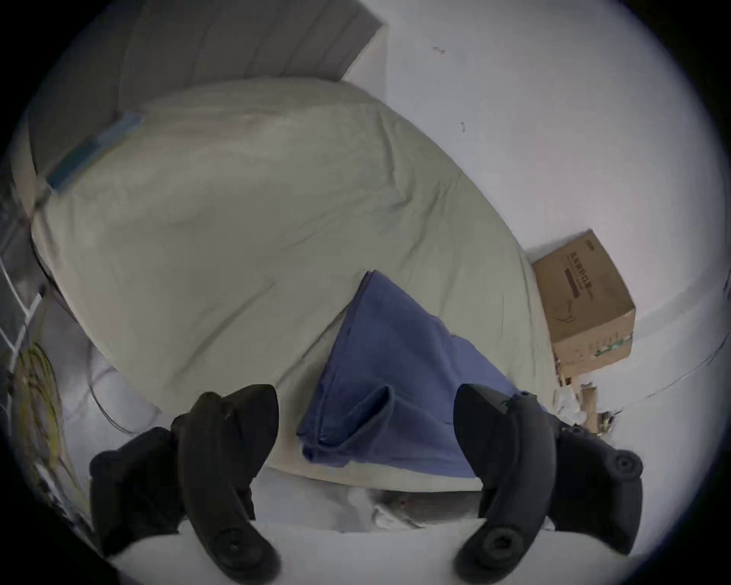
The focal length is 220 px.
[request] How far does the spot at pixel [325, 141] sit from the spot at pixel [301, 181]? In mm, please. No need to be exact. Just the number.
[reply] 134
[request] How far does the camera sit from the spot at pixel [491, 166]? In mm, please. No need to be exact. Just the number.
[reply] 831
[request] What's the as-the-crow-flies distance from the spot at pixel [290, 346] to the spot at pixel [238, 359]? In mm, please. No need to be exact. Just the number.
[reply] 39
[request] Can you see whether the spot at pixel [238, 359] or the spot at pixel [345, 170] is farther from the camera?
[reply] spot at pixel [345, 170]
[request] How far back from the lens is the spot at pixel [325, 141]? In mm, please. No need to be exact. Just the number.
[reply] 291
[request] quick check: the spot at pixel [290, 346] or the spot at pixel [426, 276] closer to cam?
[reply] spot at pixel [290, 346]
[request] camera to the spot at pixel [301, 181] distance pls
In mm, please. No need to be exact. Just the number.
[reply] 223
[request] Measure the spot at pixel [426, 276] to the spot at pixel [491, 166], straight line. In mm, please. No need to be exact. Just the number.
[reply] 973
